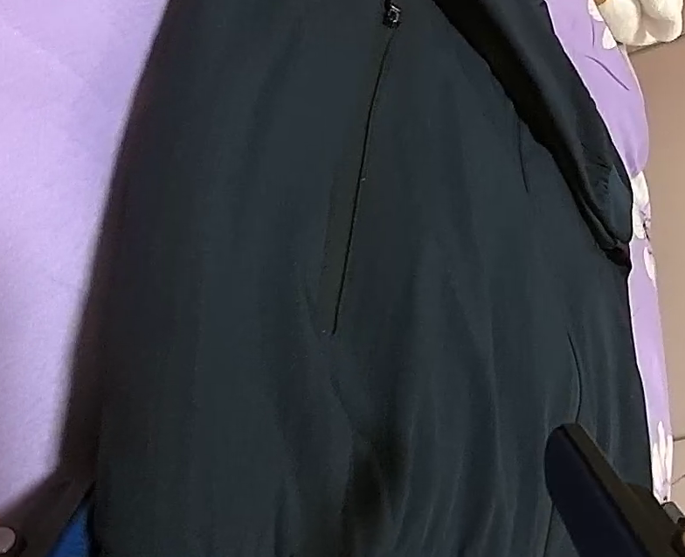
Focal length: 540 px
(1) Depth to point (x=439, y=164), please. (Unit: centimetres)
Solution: roughly 20.7 centimetres
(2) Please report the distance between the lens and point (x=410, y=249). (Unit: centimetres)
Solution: roughly 17.2 centimetres
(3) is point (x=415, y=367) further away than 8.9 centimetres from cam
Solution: yes
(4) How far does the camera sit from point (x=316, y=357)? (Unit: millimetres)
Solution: roughly 127 millimetres
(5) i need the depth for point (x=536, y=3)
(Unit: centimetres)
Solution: roughly 49.2 centimetres
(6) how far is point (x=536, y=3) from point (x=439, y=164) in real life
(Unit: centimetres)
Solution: roughly 41.4 centimetres
